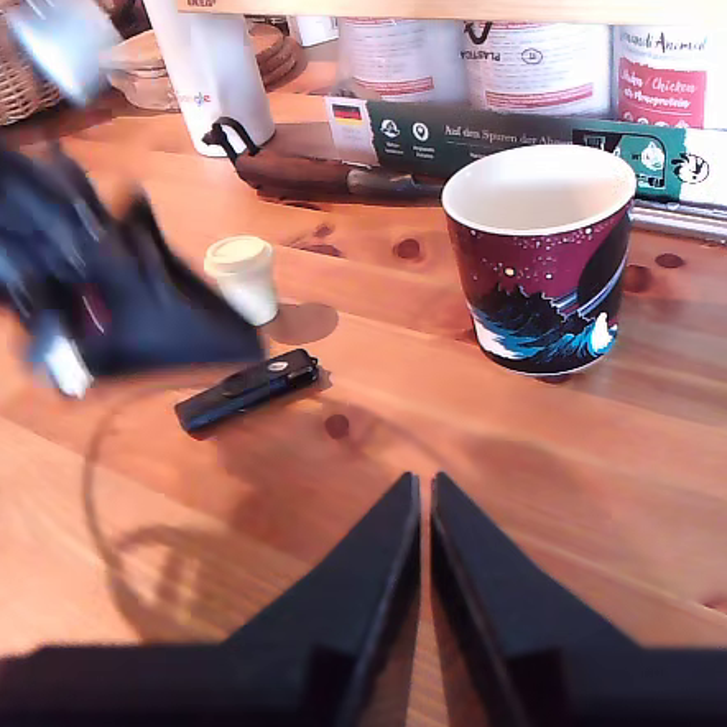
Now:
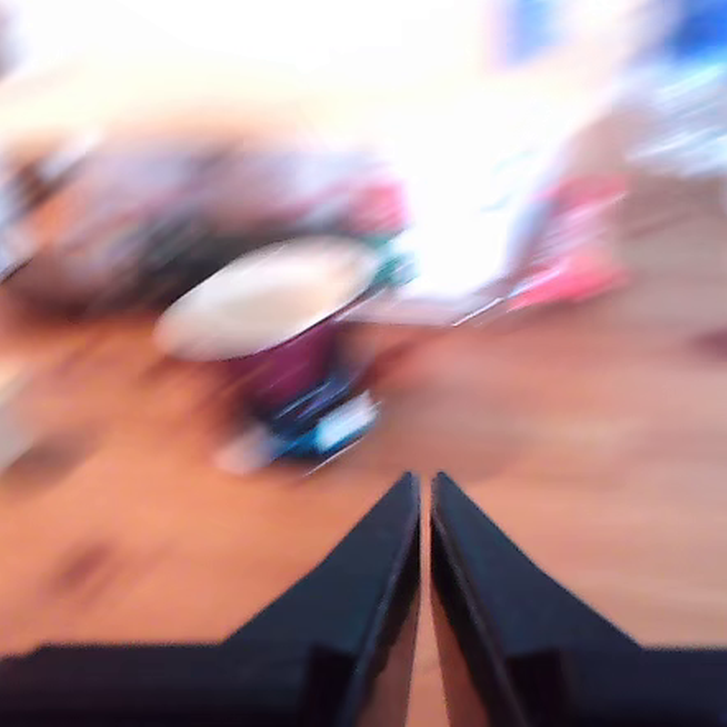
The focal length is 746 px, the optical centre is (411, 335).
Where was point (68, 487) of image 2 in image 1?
[331, 342]
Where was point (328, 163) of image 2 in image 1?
[621, 45]
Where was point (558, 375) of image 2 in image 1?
out of view
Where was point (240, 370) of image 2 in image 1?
[525, 255]
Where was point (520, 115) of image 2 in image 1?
out of view
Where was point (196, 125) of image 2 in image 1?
out of view
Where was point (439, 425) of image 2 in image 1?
[713, 345]
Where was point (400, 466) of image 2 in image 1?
[666, 380]
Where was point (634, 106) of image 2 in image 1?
out of view
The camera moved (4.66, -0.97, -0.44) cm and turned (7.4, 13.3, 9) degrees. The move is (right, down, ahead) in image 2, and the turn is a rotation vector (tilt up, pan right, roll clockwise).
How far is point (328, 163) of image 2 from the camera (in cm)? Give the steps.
Match in image 1: (621, 45)
Lens distortion: small
Without the rotation = (621, 45) rotated by (-7.4, -13.3, -9) degrees = (401, 144)
Parallax in x = 401 − 328 = 73 px
Pixels from centre = 401 − 411 = -10 px
Depth = (focal length × move right − pixels from centre × move ahead) ÷ parallax = (746 × 4.66 − (-10) × (-0.44)) ÷ 73 = (3476.36 − 4.4) ÷ 73 = 3471.96 ÷ 73 = 47.6 cm
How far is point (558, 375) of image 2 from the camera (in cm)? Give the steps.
Match in image 1: out of view, so can't triangulate
Depth ≈ 40.9 cm
